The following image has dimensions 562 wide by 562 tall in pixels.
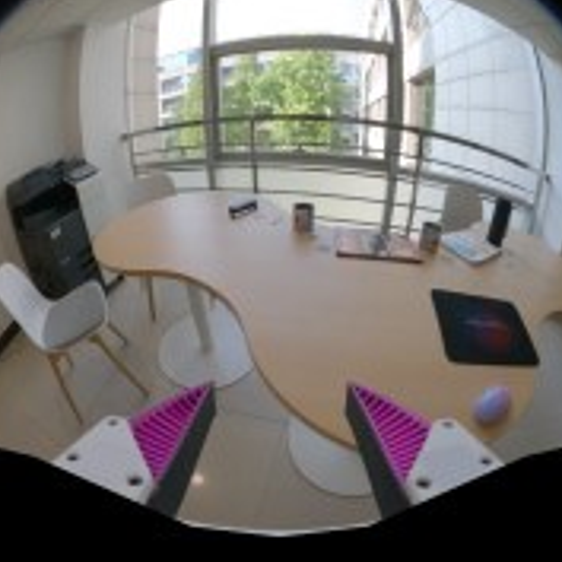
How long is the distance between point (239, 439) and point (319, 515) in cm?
48.8

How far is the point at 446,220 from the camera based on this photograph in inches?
61.08

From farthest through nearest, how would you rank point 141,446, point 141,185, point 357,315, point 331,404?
point 141,185, point 357,315, point 331,404, point 141,446

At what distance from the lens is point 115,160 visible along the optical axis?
6.893 ft

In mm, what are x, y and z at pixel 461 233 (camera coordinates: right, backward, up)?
(750, -962, 200)

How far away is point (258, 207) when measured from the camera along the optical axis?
115.3 cm

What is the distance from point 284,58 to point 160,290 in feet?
6.796

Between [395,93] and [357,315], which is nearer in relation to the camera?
[357,315]

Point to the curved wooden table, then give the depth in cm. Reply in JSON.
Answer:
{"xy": [322, 296], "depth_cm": 64.1}

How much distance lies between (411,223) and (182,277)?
195.0 centimetres

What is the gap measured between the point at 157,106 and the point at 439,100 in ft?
9.034

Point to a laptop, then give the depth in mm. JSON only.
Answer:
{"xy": [474, 242], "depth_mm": 888}

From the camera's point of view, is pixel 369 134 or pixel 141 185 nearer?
pixel 141 185

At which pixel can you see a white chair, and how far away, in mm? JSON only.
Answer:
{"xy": [58, 319], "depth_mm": 967}

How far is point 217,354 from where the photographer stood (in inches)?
57.32

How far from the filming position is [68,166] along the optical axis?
4.427ft

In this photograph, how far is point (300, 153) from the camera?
206.4 cm

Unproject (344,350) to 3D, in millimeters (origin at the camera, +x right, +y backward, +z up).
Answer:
(120, -503, -131)

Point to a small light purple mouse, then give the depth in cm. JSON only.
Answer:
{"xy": [493, 408], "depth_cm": 31.9}

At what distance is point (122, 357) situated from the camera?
142.4cm

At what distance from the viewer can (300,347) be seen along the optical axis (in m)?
0.514

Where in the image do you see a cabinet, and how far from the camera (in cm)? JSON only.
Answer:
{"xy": [55, 227], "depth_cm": 127.7}
